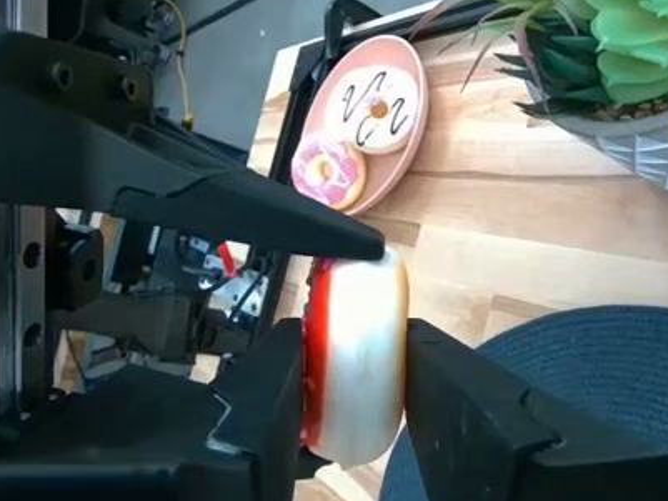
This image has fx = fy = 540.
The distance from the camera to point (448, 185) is 0.482 m.
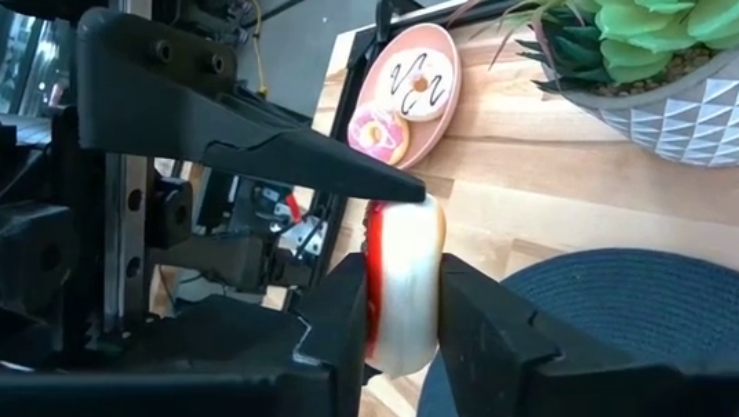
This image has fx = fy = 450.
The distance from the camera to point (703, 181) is 0.305 m.
